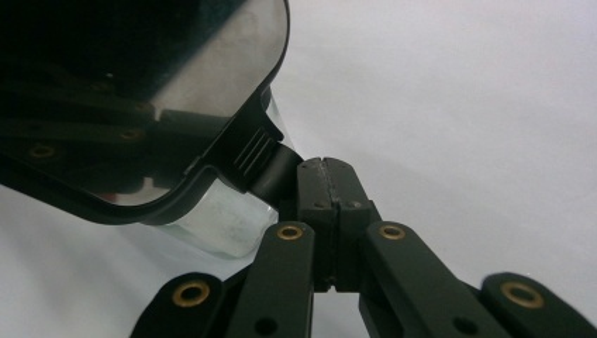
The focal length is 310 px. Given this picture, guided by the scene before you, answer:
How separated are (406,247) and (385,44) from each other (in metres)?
0.180

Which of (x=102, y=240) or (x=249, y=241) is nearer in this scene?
(x=249, y=241)

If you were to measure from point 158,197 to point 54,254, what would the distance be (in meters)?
0.153

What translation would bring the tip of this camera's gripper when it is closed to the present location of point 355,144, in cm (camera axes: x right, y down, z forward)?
(2.4, -2.1, 6.5)

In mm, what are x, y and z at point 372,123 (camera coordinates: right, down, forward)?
(44, -27, 181)

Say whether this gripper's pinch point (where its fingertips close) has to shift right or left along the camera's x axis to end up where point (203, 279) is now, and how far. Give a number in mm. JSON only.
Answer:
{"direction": "left", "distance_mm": 27}

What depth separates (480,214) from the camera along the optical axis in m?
0.144

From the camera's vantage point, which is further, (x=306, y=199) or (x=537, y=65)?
(x=537, y=65)

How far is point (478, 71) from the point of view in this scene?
18.1cm

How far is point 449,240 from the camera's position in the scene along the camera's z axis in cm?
14.2

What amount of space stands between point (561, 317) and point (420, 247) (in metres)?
0.024

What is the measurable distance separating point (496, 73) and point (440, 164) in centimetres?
7.0

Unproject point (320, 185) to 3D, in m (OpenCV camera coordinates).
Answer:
(0.006, 0.005, 0.088)

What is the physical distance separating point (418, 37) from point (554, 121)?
0.311 feet

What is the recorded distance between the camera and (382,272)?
6.1 cm

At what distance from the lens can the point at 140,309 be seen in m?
0.160

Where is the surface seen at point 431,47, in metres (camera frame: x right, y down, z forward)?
(0.087, -0.079, 0.198)

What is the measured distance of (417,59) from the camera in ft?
0.642

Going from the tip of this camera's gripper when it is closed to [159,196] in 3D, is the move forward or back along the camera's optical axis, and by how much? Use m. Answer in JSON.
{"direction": "back", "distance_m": 0.019}

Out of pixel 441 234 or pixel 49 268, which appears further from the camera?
pixel 49 268

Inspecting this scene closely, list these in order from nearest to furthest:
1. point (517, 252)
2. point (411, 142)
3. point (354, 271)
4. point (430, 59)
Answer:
1. point (354, 271)
2. point (517, 252)
3. point (411, 142)
4. point (430, 59)

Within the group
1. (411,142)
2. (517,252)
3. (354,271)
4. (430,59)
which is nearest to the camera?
(354,271)

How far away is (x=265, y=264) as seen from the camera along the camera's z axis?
2.37 inches

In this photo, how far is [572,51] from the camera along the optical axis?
173 mm

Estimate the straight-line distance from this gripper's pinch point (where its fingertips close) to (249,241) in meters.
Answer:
0.065

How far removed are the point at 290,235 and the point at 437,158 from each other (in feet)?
0.394

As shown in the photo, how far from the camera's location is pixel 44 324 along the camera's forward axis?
0.554ft
